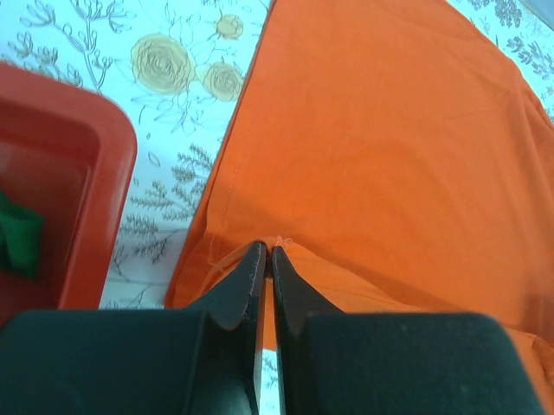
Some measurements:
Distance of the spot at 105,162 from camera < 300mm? yes
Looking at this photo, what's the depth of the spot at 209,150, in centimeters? 23cm
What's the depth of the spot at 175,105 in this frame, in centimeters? 22cm
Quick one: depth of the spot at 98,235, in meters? 0.13m
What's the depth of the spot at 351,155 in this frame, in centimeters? 27cm
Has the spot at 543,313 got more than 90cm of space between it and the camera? no
